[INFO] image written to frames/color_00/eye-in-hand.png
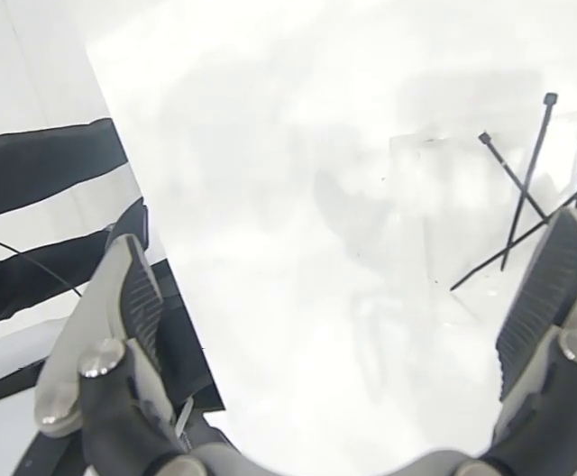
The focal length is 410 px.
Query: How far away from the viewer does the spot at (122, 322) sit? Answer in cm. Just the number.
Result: 10.0
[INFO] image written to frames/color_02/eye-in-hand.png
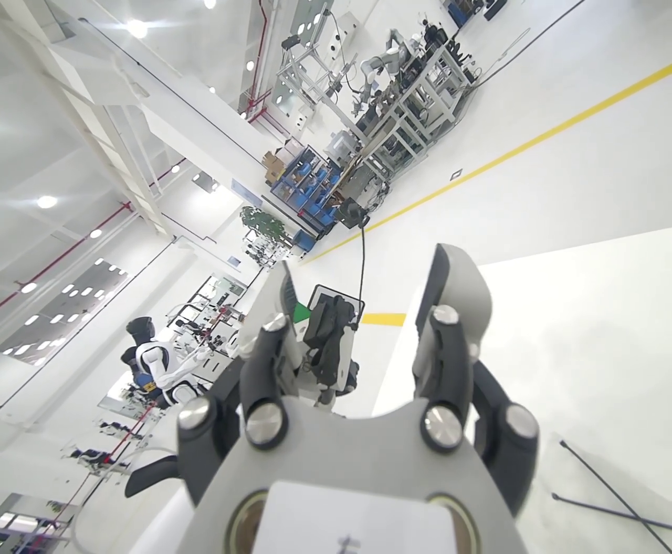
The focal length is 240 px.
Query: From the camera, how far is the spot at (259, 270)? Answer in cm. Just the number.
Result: 632.0
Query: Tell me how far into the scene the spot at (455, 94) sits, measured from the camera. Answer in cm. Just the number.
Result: 354.4
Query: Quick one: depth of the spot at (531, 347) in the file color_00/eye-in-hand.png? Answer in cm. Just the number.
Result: 8.2
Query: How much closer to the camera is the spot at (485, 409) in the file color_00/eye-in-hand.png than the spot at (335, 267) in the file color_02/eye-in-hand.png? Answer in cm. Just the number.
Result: 332.1
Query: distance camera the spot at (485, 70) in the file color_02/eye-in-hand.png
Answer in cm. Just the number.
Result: 363.2
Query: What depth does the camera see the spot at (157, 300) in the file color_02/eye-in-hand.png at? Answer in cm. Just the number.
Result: 569.4
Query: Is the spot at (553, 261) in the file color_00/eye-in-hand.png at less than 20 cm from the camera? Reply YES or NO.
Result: YES
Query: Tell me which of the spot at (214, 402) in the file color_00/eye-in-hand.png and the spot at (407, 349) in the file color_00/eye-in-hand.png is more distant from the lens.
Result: spot at (214, 402) in the file color_00/eye-in-hand.png
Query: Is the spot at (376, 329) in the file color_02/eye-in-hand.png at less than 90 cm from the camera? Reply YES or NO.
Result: NO
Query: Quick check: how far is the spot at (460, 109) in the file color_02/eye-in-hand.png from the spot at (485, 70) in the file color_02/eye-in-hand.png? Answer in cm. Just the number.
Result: 78.0
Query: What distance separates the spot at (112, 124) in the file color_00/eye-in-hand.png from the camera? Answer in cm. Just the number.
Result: 115.8
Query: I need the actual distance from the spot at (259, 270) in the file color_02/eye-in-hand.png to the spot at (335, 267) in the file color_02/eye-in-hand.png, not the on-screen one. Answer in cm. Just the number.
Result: 362.4
